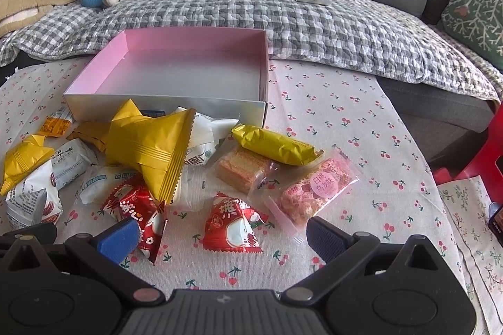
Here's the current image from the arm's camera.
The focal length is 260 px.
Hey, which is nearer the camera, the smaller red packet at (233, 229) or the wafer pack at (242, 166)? the smaller red packet
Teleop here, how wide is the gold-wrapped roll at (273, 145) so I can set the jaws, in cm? 2.5 cm
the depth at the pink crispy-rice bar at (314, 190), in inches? 8.2 in
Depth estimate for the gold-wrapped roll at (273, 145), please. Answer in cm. 22.6 cm
